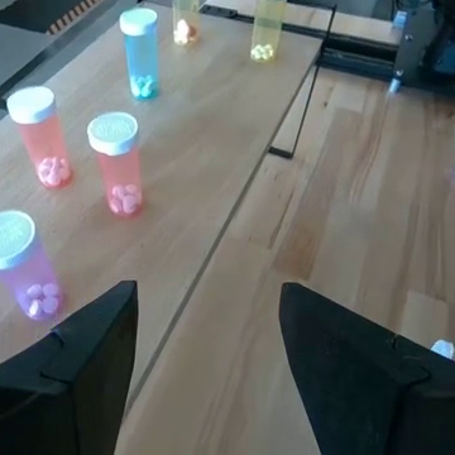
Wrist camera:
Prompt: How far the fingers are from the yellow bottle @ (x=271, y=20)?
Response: Distance is 30 centimeters.

